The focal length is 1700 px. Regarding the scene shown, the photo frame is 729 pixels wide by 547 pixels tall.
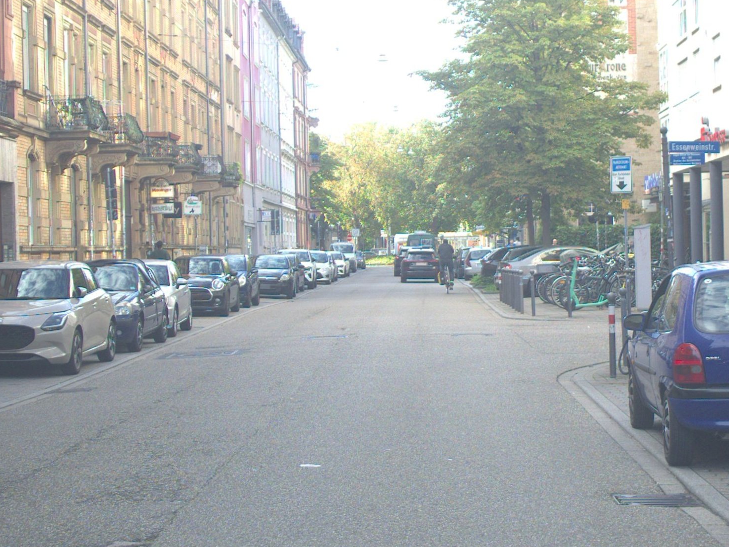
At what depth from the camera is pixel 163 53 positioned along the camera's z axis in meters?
57.8

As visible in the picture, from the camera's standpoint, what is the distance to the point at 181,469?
11.8m

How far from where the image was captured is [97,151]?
43.4 meters

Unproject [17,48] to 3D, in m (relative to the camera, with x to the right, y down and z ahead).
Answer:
(-7.73, -4.97, 37.96)

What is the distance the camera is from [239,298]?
1573 inches

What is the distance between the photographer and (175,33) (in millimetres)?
62153

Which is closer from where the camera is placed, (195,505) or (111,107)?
(195,505)

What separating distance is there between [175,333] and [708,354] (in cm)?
1872

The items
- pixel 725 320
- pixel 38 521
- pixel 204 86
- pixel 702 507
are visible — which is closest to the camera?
pixel 38 521

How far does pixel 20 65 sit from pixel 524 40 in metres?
22.8

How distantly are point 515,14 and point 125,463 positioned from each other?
42.8m

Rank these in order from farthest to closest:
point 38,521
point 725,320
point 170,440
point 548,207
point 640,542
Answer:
point 548,207
point 170,440
point 725,320
point 38,521
point 640,542

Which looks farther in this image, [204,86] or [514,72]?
[204,86]

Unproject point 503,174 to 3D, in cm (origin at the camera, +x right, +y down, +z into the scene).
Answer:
(481, -338, 5863)

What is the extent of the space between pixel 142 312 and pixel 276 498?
1657 centimetres

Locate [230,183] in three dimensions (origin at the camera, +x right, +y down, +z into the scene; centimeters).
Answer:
(-547, -361, 6905)

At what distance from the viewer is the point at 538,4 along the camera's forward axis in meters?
54.9

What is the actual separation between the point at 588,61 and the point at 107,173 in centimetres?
1611

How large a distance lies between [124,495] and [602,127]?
4487 centimetres

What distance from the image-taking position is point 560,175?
54098 mm

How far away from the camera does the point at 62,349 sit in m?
21.8

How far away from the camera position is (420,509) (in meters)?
10.0

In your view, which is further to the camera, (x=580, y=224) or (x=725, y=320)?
(x=580, y=224)
